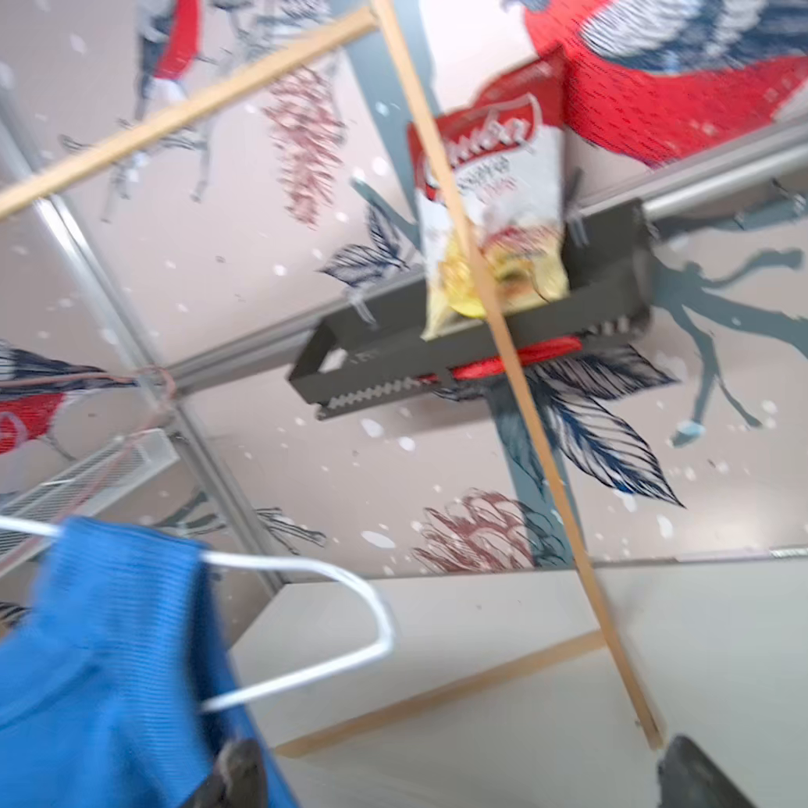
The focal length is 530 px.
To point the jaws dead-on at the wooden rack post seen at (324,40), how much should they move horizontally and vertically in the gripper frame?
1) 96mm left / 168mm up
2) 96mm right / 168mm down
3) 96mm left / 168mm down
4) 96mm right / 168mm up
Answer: 1)
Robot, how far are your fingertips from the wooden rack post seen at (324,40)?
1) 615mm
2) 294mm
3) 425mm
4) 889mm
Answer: 3)
